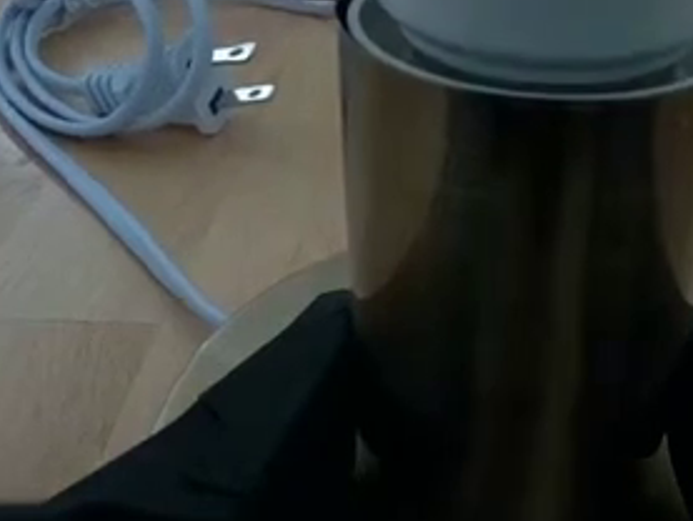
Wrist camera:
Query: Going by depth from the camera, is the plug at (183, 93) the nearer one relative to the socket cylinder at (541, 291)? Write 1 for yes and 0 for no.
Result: 0
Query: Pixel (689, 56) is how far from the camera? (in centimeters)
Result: Around 6.7 cm.
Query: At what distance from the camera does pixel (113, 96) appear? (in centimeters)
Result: 21.7 cm, roughly.
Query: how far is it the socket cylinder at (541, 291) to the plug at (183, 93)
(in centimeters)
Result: Estimated: 16.0 cm.
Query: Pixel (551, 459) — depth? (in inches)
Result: Somewhere near 3.4 in.
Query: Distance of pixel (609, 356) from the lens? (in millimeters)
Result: 79 mm.
